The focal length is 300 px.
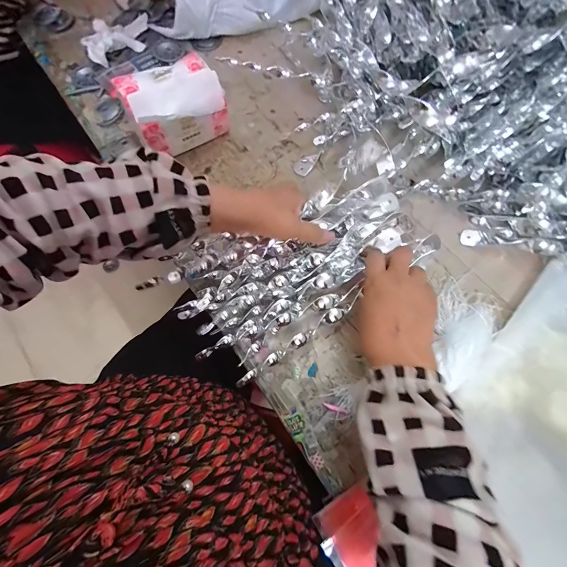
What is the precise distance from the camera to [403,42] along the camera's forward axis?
1.500 ft

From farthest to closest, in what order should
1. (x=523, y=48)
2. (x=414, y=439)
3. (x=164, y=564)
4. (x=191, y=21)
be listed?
(x=191, y=21) > (x=523, y=48) > (x=414, y=439) > (x=164, y=564)

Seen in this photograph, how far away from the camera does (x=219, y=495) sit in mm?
248

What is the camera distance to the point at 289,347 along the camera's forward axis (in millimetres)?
356

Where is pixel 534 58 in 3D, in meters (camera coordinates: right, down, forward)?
(0.338, -0.303, 0.403)

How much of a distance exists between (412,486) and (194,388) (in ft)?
0.88

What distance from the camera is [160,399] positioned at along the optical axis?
0.30 metres

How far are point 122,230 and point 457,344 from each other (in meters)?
0.38

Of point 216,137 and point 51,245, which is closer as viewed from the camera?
point 51,245

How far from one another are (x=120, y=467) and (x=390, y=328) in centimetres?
24.6

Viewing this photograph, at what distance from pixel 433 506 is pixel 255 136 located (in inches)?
20.52

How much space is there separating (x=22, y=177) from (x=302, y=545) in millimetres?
429

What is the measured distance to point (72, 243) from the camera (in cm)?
24.7

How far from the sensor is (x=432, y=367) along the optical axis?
0.27 metres

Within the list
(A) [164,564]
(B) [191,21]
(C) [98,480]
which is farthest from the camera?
(B) [191,21]

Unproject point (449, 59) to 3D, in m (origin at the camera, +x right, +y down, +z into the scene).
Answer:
(0.213, -0.288, 0.385)

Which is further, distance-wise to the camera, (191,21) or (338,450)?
(191,21)

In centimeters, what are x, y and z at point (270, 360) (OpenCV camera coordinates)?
(-1.6, 9.2, 35.7)

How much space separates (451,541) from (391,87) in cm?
48.9

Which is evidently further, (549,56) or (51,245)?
(549,56)

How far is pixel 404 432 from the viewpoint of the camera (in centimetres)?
23.5

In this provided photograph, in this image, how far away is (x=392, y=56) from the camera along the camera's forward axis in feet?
1.56

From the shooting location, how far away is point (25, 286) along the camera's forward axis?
252 mm
